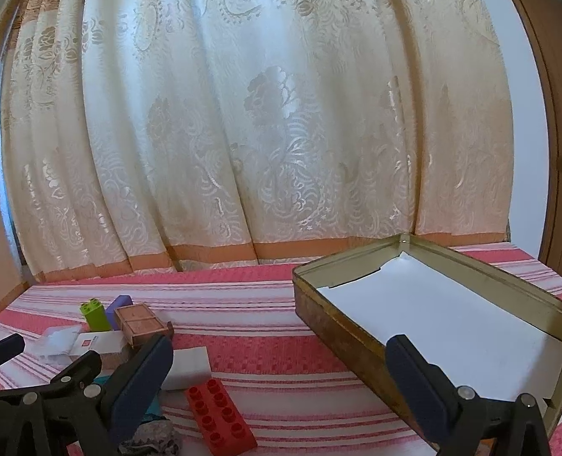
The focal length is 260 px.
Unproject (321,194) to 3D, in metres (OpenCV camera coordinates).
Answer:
(0.061, -0.052, 0.383)

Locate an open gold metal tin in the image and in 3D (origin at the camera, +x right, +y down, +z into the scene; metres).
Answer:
(305, 304), at (0.025, 0.079, 0.257)

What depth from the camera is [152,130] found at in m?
0.384

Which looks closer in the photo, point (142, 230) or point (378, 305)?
point (378, 305)

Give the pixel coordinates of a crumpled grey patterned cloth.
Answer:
(149, 447)

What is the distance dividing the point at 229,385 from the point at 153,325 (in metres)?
0.101

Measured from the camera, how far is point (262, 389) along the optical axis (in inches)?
7.19

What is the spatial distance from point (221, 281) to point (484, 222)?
500mm

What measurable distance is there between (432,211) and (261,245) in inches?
11.60

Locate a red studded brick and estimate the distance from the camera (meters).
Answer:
[221, 418], 0.140 meters

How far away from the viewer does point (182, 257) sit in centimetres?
45.6

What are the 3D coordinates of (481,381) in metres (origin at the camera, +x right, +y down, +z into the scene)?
(0.169, 0.119, 0.136)

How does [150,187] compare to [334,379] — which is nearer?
[334,379]

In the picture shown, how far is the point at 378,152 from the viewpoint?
1.204ft

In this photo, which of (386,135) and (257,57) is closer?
(257,57)

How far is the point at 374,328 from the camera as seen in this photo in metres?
0.233

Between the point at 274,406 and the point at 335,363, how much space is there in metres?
0.069

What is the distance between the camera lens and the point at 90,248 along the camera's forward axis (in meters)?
0.417

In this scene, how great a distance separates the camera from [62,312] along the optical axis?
0.315 metres

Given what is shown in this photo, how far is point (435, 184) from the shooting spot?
1.188 feet
